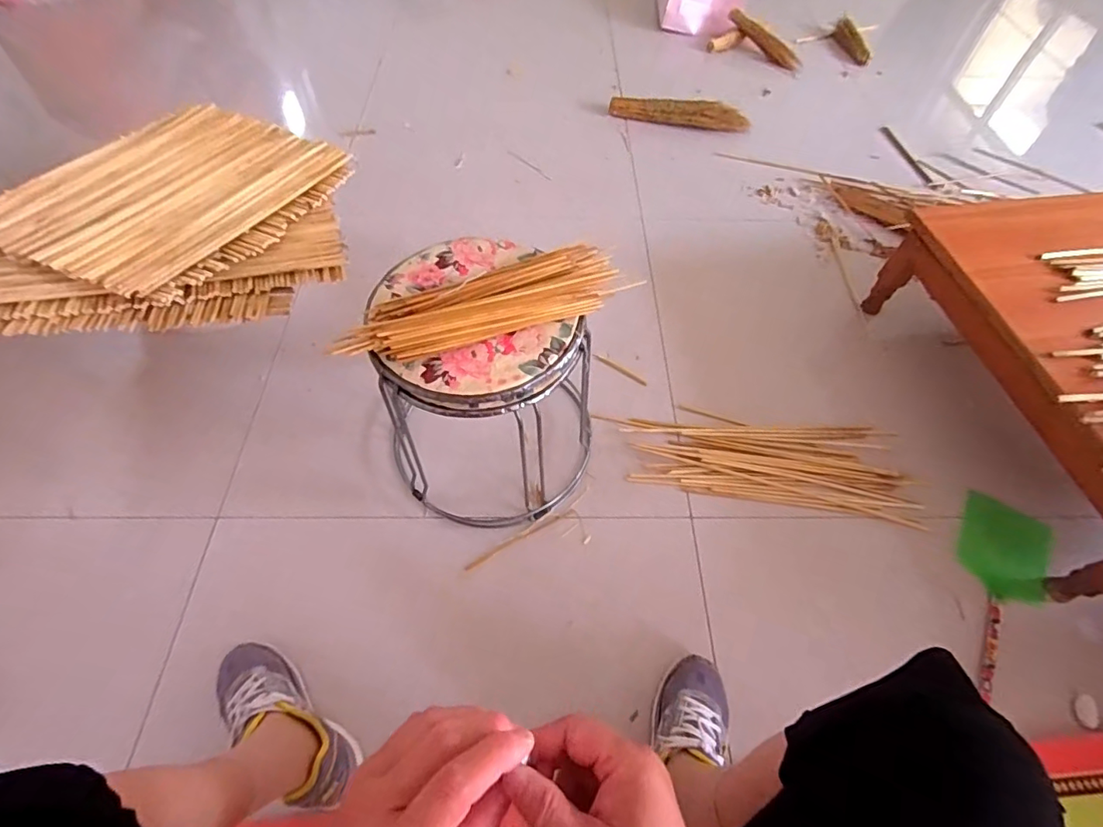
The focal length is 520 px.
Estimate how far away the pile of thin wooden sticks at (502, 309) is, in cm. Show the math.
Endpoints: (331, 345), (618, 269)
Real span ≈ 37.7 cm
Apparent span = sqrt((618 - 331)^2 + (345 - 269)^2) = 297 px
Depth = focal length * real span / apparent span = 520 * 37.7 / 297 = 66.0 cm
